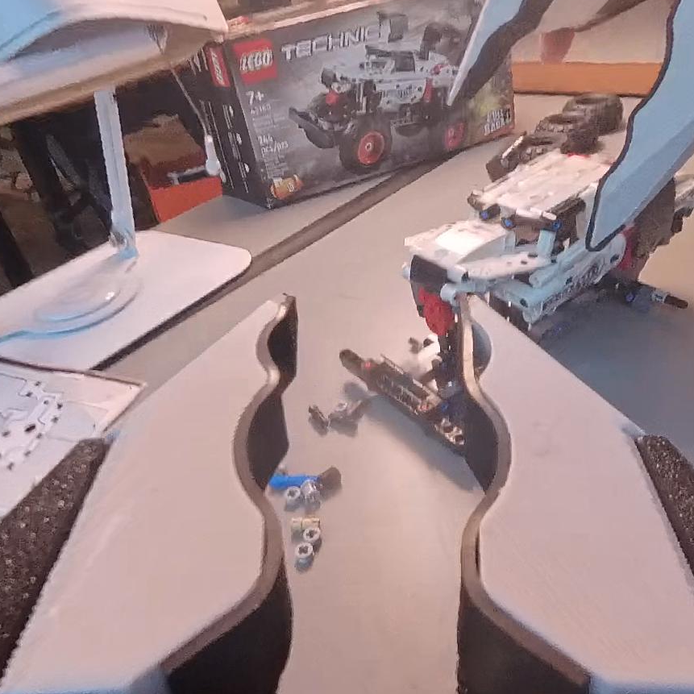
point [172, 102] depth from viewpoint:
2096 mm
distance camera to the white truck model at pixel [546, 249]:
293 mm
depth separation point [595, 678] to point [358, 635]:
167 mm
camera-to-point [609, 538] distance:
76 mm
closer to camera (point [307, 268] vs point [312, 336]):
point [312, 336]
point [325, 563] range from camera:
258 mm
